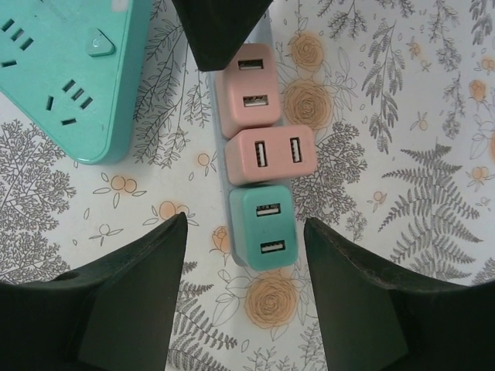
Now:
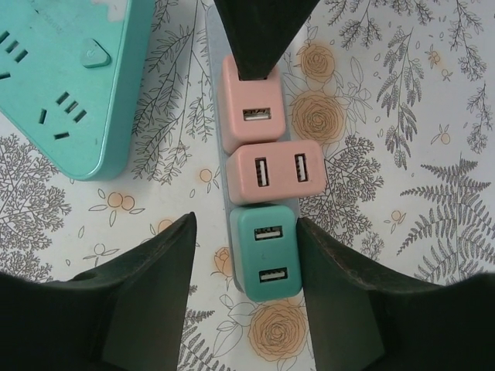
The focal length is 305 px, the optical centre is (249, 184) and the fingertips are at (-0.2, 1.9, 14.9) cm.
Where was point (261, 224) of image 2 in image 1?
[261, 201]
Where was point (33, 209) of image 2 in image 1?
[39, 192]
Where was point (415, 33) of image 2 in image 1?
[398, 25]
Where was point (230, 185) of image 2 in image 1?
[230, 167]
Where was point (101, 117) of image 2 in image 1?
[107, 104]
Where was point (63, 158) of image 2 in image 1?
[70, 143]
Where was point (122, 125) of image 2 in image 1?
[126, 112]
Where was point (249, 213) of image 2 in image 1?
[251, 192]
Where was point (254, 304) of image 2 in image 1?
[249, 277]
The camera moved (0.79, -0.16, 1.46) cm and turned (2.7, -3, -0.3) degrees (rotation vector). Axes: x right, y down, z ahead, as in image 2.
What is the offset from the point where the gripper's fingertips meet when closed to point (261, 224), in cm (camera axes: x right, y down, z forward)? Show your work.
Match in image 1: (261, 201)
Lens distortion: small
Corrected for the turn = (261, 201) rotated by (-2.7, 3, 0.3) degrees = (277, 216)
Parallax in x = 277 - 261 = 16 px
Pixels from centre = 277 - 249 = 28 px
Depth = (focal length × move right - pixels from centre × move ahead) / parallax = (305 × 0.79 - 28 × 1.46) / 16 = (240.95 - 40.88) / 16 = 200.07 / 16 = 12.5 cm
Right of the camera = (x - centre x) × depth / focal length = (261 - 249) × 12.5 / 305 = 0.5 cm
Down from the camera = (y - centre y) × depth / focal length = (224 - 184) × 12.5 / 305 = 1.6 cm
Offset = (right, down, depth) - fingertips = (0.5, 1.6, 12.5) - (-0.2, 1.9, 14.9) = (0.7, -0.3, -2.4) cm
Is that point where the fingertips would close? no
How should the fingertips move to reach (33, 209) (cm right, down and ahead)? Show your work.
Match in image 1: (39, 192)
Lens distortion: small
Corrected for the turn = (39, 192) rotated by (-2.7, 3, 0.3) degrees = (61, 205)
Parallax in x = 61 - 33 = 28 px
Pixels from centre = 61 - 249 = -188 px
Depth = (focal length × move right - pixels from centre × move ahead) / parallax = (305 × 0.79 - (-188) × 1.46) / 28 = (240.95 - (-274.48)) / 28 = 515.43 / 28 = 18.4 cm
Right of the camera ≈ -13.2 cm
Down from the camera ≈ 1.5 cm
Offset = (right, down, depth) - fingertips = (-13.2, 1.5, 18.4) - (-0.2, 1.9, 14.9) = (-13.0, -0.4, 3.5) cm
Is that point where the fingertips would close? no
